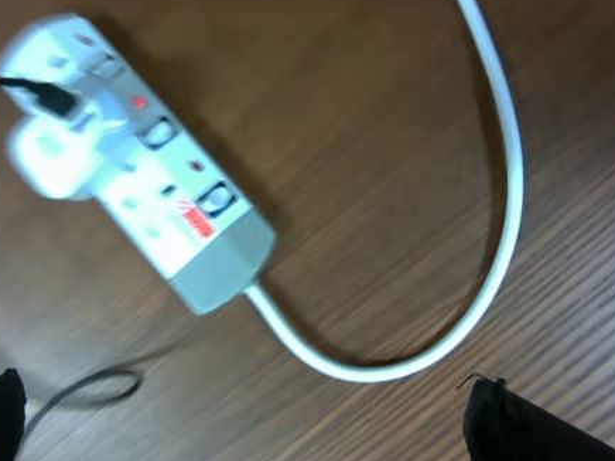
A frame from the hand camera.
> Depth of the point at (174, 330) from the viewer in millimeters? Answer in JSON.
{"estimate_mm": 287}
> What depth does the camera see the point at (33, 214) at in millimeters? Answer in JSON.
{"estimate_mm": 293}
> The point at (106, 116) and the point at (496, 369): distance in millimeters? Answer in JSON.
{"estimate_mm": 263}
